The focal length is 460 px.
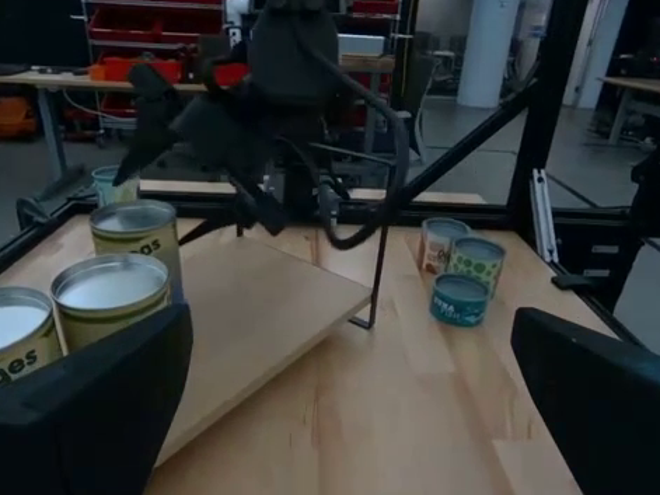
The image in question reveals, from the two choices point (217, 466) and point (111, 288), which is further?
point (217, 466)

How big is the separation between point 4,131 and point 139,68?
4.82m

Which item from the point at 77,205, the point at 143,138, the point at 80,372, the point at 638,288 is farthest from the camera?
the point at 638,288

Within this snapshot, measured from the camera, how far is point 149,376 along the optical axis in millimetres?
81

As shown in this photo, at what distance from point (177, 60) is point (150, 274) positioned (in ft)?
10.53

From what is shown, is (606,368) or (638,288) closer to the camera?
(606,368)

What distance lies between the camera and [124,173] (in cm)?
40.5

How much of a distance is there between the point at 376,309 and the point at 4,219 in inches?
118.42

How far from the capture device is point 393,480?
1.080ft

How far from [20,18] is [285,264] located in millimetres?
4356

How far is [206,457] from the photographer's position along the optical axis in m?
0.34

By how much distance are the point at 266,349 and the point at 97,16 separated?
4.32 m

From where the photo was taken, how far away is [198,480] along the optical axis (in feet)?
1.04

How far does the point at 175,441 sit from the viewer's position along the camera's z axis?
0.972 feet

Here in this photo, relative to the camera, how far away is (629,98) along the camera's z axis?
4.93m

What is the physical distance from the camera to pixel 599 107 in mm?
5464

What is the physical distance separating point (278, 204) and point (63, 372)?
335mm

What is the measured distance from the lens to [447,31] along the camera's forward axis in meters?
4.73

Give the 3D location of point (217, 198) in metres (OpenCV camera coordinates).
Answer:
(-0.198, -0.086, 0.799)

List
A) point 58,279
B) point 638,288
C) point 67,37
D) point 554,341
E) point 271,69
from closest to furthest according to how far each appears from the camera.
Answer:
point 554,341 < point 58,279 < point 271,69 < point 638,288 < point 67,37

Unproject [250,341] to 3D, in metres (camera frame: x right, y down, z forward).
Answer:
(-0.070, 0.082, 0.393)

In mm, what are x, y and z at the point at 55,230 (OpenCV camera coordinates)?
(-415, -25, 674)

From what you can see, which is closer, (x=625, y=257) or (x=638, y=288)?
(x=625, y=257)
